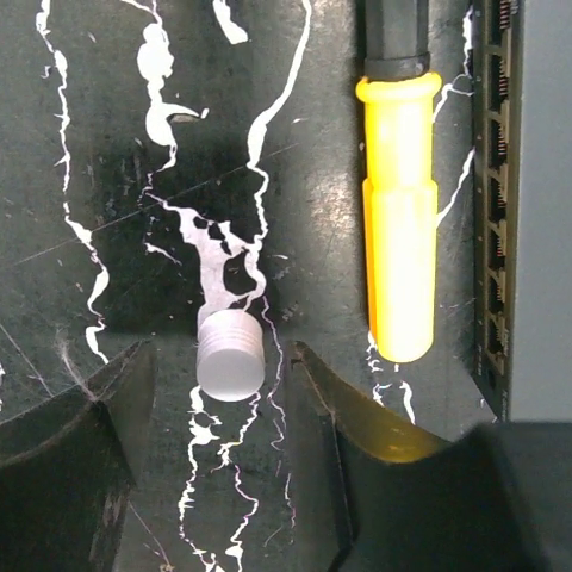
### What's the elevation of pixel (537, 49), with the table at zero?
Around 2.5 cm

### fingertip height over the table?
Around 1.6 cm

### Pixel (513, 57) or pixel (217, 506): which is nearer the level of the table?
Pixel (217, 506)

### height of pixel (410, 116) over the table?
Around 1.7 cm

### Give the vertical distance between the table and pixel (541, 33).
Around 2.5 cm

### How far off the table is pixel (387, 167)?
Around 1.5 cm

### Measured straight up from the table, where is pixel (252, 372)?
Around 2.0 cm

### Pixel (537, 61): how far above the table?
Around 2.5 cm

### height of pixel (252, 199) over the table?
Around 0.0 cm

